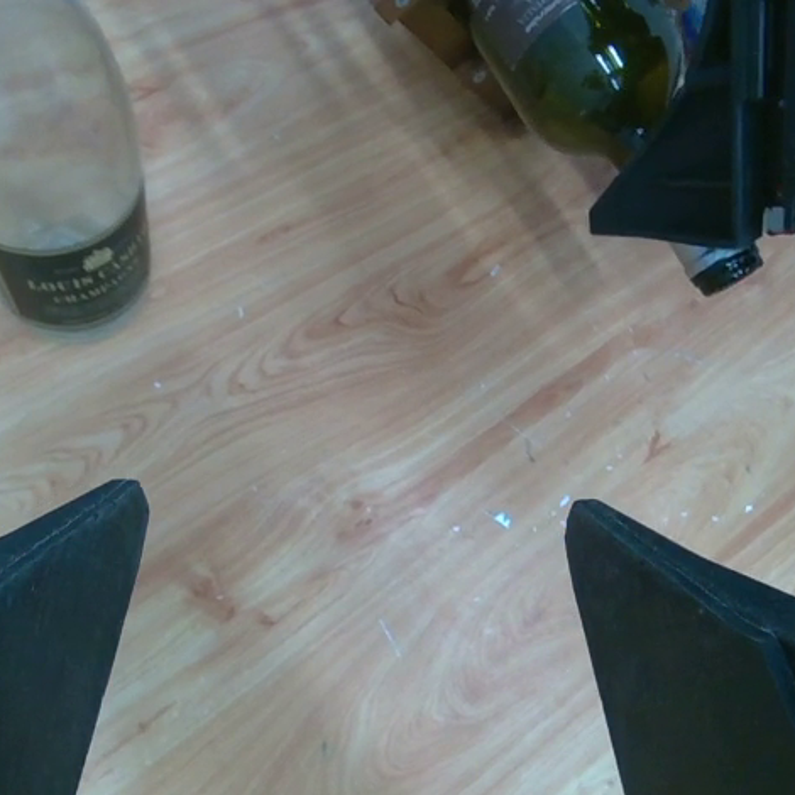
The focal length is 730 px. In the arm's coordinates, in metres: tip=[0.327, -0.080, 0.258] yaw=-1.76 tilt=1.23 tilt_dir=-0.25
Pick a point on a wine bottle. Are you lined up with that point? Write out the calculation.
Wine bottle: at (584, 58)
Where the gripper would land if it went straight down: (273, 612)
Offset right in the picture ≈ 0.107 m
Offset up in the picture ≈ 0.217 m
Picture right, in the arm's axes = (cos(yaw), sin(yaw)) = (cos(-1.76), sin(-1.76)) = (-0.188, -0.982)
Picture up, in the arm's axes = (-sin(yaw), cos(yaw)) = (0.982, -0.188)
Move = offset right × picture right + offset up × picture up = 0.107 × (-0.188, -0.982) + 0.217 × (0.982, -0.188) = (0.193, -0.146) m
Goal = tip + move = (0.327, -0.080) + (0.193, -0.146) = (0.520, -0.226) m
Distance to move = √(0.193² + (-0.146)²) = 0.242 m
Lined up (within 0.02 m)? 0.242 ≥ 0.02, so no
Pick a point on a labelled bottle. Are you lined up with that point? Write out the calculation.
Labelled bottle: at (17, 92)
Where the gripper would land if it went straight down: (273, 612)
Offset right in the picture ≈ -0.105 m
Offset up in the picture ≈ 0.146 m
Picture right, in the arm's axes = (cos(yaw), sin(yaw)) = (cos(-1.76), sin(-1.76)) = (-0.188, -0.982)
Picture up, in the arm's axes = (-sin(yaw), cos(yaw)) = (0.982, -0.188)
Move = offset right × picture right + offset up × picture up = -0.105 × (-0.188, -0.982) + 0.146 × (0.982, -0.188) = (0.163, 0.076) m
Goal = tip + move = (0.327, -0.080) + (0.163, 0.076) = (0.490, -0.004) m
Distance to move = √(0.163² + 0.076²) = 0.180 m
Lined up (within 0.02 m)? 0.180 ≥ 0.02, so no
